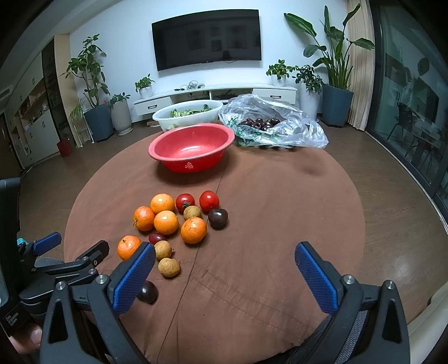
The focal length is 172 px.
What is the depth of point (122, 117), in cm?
192.6
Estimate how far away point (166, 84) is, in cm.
189.5
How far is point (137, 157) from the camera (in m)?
0.47
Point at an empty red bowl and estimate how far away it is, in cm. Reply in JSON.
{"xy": [193, 145], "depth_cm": 44.8}
